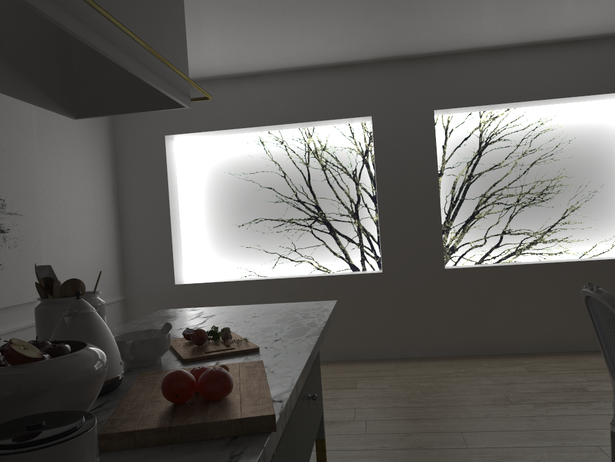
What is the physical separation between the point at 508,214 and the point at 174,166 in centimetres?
292

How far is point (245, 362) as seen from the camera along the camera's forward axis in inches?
50.7

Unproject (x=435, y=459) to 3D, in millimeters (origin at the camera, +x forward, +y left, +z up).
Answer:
(2384, -571, -1023)

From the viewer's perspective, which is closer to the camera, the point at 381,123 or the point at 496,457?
the point at 496,457

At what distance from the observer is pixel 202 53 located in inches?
149

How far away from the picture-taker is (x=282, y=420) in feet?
3.30

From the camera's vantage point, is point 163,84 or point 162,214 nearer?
point 163,84

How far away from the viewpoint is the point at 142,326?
2.14 metres

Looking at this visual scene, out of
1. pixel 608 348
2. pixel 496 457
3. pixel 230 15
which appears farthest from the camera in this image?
pixel 230 15

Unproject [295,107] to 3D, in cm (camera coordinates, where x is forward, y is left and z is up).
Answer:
(436, 10, 101)

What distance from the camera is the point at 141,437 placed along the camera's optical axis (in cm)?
87

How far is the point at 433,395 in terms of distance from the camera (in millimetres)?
3273

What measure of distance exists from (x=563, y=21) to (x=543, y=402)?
99.4 inches

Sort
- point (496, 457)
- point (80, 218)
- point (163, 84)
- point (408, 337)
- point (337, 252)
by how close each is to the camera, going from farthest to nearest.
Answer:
point (337, 252)
point (408, 337)
point (80, 218)
point (496, 457)
point (163, 84)

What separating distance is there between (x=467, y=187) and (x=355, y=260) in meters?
1.16

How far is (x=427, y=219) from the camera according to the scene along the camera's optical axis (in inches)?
167

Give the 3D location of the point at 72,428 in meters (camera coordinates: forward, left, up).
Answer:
(0.72, 0.32, -0.27)

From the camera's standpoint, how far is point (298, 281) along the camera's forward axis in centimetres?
437

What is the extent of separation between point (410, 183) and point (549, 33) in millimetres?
1461

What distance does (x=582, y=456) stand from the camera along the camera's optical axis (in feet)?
7.61

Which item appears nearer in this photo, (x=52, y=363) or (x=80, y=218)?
(x=52, y=363)

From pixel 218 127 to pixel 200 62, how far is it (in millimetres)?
600

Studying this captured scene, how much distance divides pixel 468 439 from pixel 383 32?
8.51 feet
